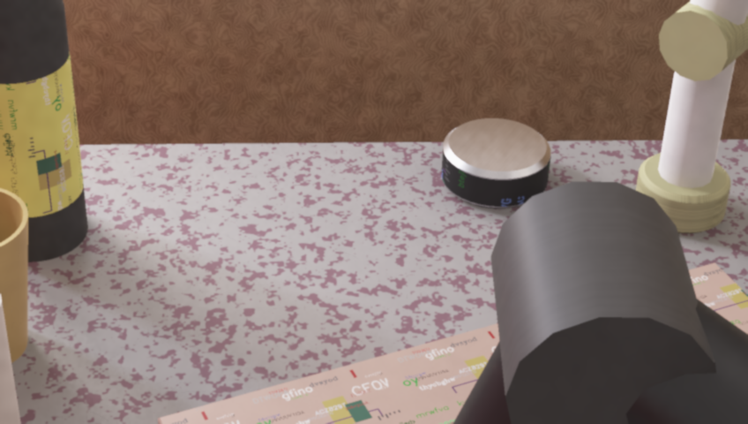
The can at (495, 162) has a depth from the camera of 112.4 centimetres.
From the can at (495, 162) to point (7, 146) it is 36.6 centimetres.
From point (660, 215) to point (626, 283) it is 4.5 centimetres.
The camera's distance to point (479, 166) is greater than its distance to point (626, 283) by 73.3 centimetres.
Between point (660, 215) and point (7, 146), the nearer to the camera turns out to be point (660, 215).
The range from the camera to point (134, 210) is 112.0 centimetres.
